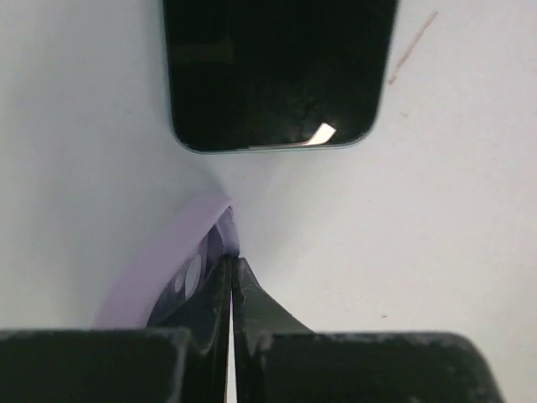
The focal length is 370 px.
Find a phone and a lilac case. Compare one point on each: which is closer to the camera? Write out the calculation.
Phone: pixel (274, 67), depth ~ 11.1 cm
Lilac case: pixel (172, 265), depth ~ 13.2 cm
Comparison: 11.1 < 13.2
Closer to the camera: phone
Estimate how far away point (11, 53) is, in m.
0.105
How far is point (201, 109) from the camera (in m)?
0.114
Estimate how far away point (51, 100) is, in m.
0.112
